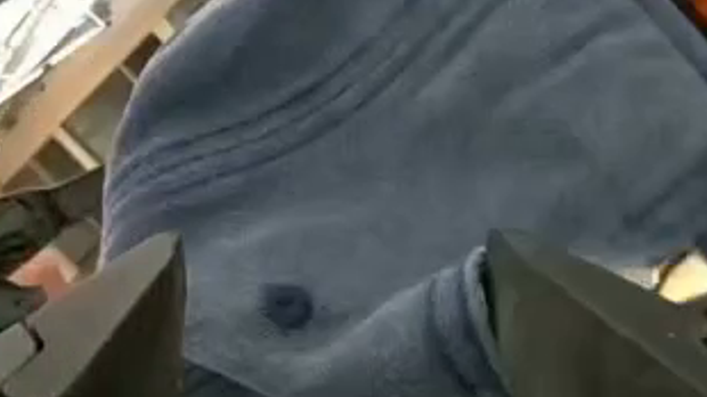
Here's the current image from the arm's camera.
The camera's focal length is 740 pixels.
What depth does the camera see the spot at <142, 389> at? ~82 millimeters
Compare the spot at <60, 334> with the spot at <537, 306>: which one is closer to the camera? The spot at <60, 334>
Find the depth of the spot at <46, 377>. ~62 millimeters
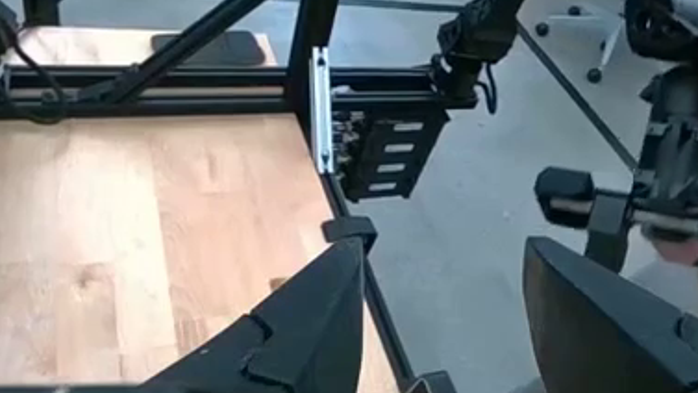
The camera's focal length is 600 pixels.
What depth does the camera see the spot at <528, 26> at? ~3025 millimeters
Compare the spot at <471, 347> with the spot at <350, 54>: which one is closer to the camera? The spot at <471, 347>
Find the depth of the spot at <500, 128>. ~2377 millimeters
